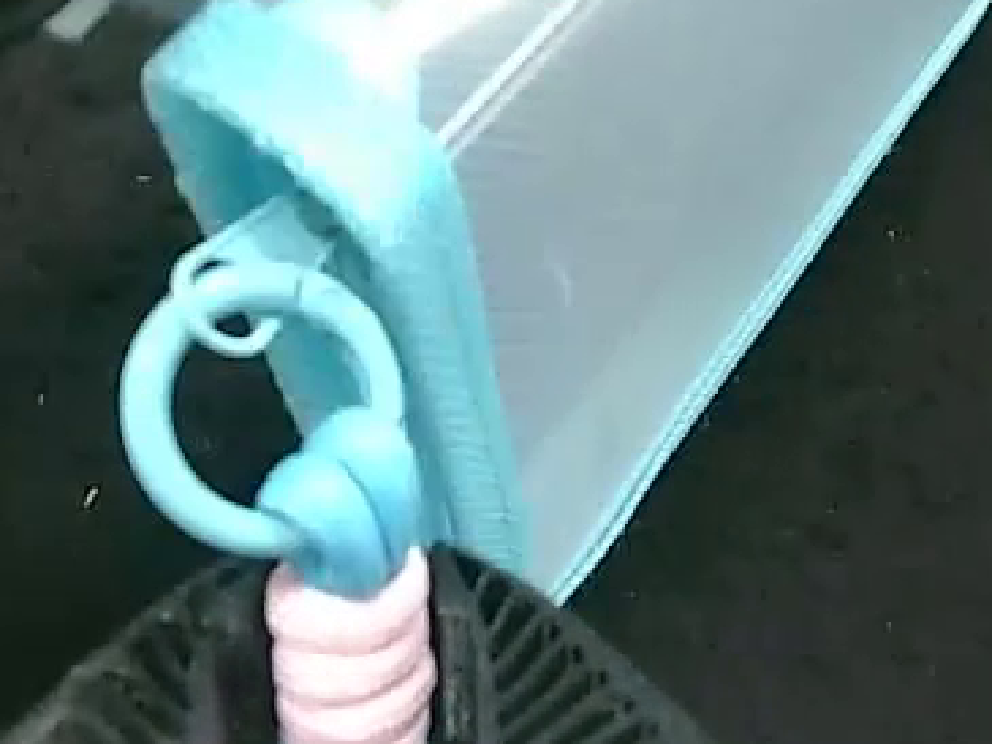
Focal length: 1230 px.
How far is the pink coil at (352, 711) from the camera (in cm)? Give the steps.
Real size ≈ 1.5 cm
Opposite edges: (278, 716), (427, 707)
Size in pixels = √((427 - 278)² + (716 - 707)²) = 149 px
Distance = focal length × real size / size in pixels = 1230 × 1.5 / 149 = 12.4 cm
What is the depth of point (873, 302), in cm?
25.1
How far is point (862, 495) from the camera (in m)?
0.24
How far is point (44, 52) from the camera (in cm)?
22.7
